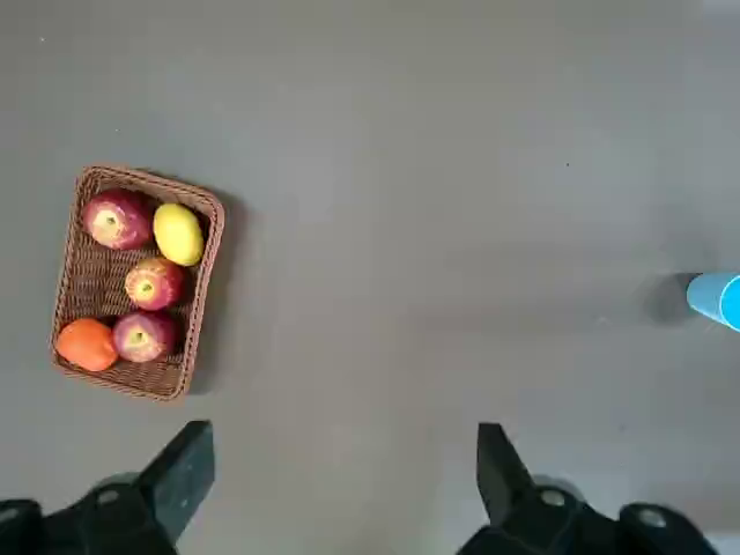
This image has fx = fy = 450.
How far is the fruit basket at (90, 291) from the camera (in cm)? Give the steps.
True size ≈ 28.9 cm
Opposite edges: (111, 388), (156, 176)
Size in pixels = sqrt((156 - 111)^2 + (388 - 176)^2) = 217 px
Depth = focal length * true size / size in pixels = 450 * 28.9 / 217 = 59.9 cm
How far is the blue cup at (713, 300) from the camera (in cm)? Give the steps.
True size ≈ 6.2 cm
Opposite edges: (713, 273), (713, 319)
Size in pixels = 319 - 273 = 46 px
Depth = focal length * true size / size in pixels = 450 * 6.2 / 46 = 60.7 cm
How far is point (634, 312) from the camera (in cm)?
63.7
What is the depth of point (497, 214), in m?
0.617
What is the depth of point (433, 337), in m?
0.645
